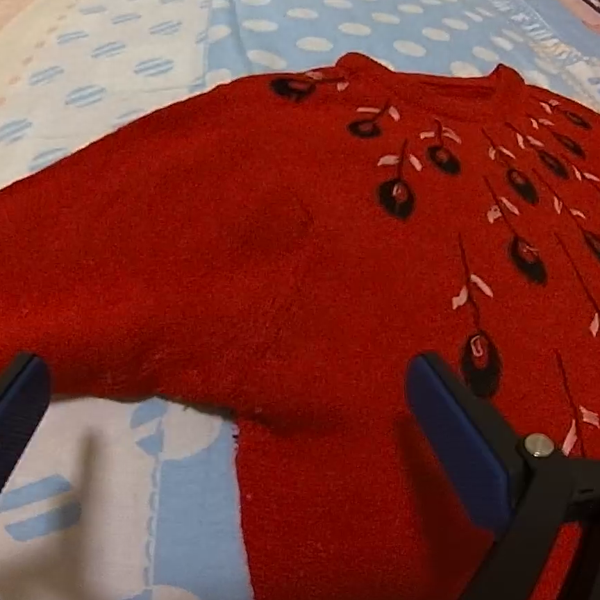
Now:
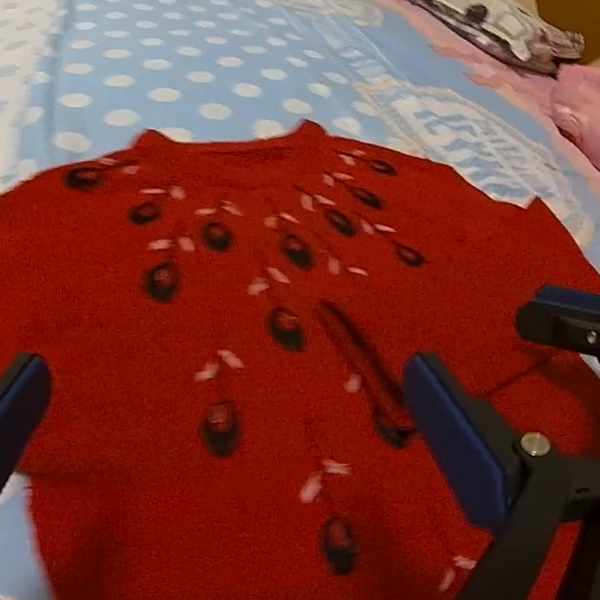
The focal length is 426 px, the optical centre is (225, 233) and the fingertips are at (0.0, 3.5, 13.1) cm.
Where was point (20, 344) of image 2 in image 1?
[227, 253]
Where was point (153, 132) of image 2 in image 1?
[358, 55]
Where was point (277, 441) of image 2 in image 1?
[534, 381]
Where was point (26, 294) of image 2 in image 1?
[233, 199]
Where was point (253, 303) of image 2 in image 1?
[492, 230]
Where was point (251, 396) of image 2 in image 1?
[505, 329]
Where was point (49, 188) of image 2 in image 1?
[254, 93]
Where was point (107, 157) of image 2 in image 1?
[314, 72]
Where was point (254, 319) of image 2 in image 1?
[496, 246]
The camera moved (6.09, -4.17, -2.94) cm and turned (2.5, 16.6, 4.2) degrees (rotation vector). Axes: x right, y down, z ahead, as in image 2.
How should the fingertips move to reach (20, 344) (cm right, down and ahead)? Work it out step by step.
Same point in image 1: (227, 253)
Lens distortion: too large to triangulate
Depth ~ 19.9 cm
Right of the camera ~ -10.7 cm
Down from the camera ~ 5.8 cm
Offset = (right, down, depth) - fingertips = (-10.7, 5.8, 19.9) - (0.0, 3.5, 13.1) = (-10.7, 2.3, 6.8) cm
Between the fingers? no
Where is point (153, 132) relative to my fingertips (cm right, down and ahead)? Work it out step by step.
Same point in image 1: (358, 55)
Lens distortion: too large to triangulate
Depth ~ 33.9 cm
Right of the camera ~ -5.9 cm
Down from the camera ~ -8.3 cm
Offset = (right, down, depth) - fingertips = (-5.9, -8.3, 33.9) - (0.0, 3.5, 13.1) = (-5.9, -11.8, 20.8) cm
Between the fingers? no
